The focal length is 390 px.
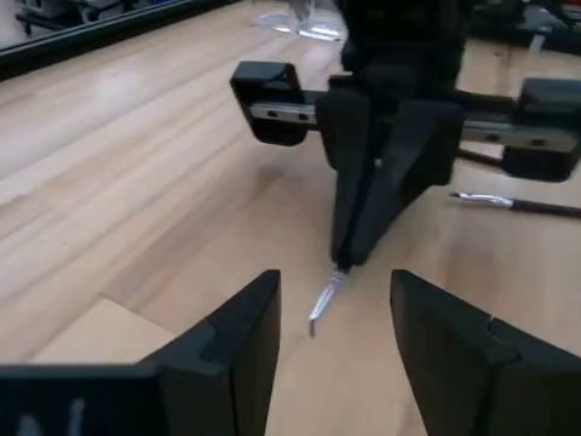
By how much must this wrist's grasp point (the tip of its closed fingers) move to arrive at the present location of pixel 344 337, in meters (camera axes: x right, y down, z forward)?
(0.009, 0.029, 0.052)

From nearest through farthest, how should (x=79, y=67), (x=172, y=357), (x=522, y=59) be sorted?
1. (x=172, y=357)
2. (x=79, y=67)
3. (x=522, y=59)

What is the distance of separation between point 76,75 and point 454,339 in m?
0.392

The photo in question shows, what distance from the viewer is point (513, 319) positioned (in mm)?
171

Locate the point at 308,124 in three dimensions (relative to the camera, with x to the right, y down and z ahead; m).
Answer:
(0.011, -0.056, 0.233)

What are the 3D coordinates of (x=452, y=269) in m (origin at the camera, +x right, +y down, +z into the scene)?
(0.080, 0.026, 0.192)

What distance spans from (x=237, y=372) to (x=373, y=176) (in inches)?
5.24

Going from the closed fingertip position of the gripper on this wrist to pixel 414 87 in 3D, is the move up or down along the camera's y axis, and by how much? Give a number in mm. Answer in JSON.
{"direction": "up", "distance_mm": 82}

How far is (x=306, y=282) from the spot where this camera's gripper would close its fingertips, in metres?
0.075

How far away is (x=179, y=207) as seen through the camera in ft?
0.726

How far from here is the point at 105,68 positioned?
0.372m

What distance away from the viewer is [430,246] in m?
0.204

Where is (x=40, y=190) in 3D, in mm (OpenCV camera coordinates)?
(-144, -16, 229)

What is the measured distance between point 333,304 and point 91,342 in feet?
0.329

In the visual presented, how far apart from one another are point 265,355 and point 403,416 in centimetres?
8.3

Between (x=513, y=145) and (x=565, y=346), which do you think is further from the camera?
(x=513, y=145)

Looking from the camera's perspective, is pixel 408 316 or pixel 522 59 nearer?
pixel 408 316

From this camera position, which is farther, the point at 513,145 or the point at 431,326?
the point at 513,145

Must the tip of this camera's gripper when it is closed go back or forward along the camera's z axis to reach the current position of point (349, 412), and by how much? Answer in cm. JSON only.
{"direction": "forward", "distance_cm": 2.9}

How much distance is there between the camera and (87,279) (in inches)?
7.10

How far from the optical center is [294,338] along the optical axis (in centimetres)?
16.0

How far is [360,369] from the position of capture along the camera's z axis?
0.495ft

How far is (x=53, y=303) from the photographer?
17.0cm

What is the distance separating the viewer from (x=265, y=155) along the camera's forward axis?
0.266 m

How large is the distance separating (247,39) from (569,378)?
1.557ft

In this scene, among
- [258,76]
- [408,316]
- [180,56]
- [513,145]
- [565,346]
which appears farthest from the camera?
[180,56]

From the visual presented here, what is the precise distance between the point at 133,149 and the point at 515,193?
251mm
